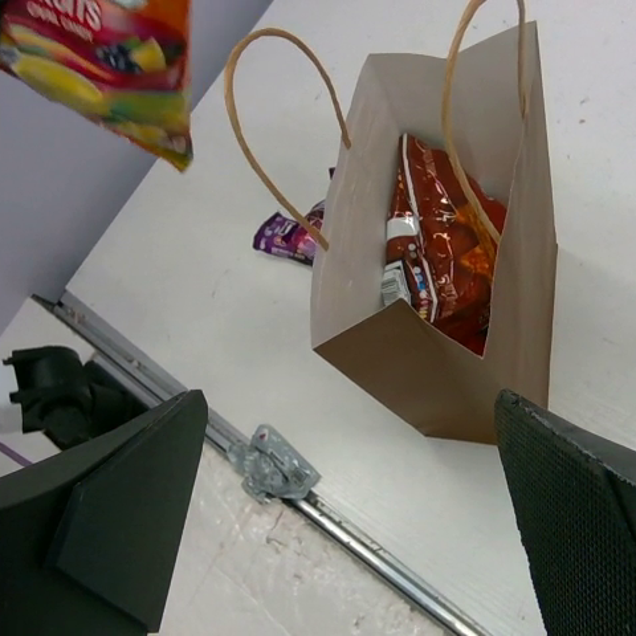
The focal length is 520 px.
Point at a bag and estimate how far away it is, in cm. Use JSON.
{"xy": [441, 387], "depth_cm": 33.5}
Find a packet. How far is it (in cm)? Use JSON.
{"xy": [109, 58], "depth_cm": 25.5}
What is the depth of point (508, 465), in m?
0.14
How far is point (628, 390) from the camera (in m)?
0.46
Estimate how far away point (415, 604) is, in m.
0.46
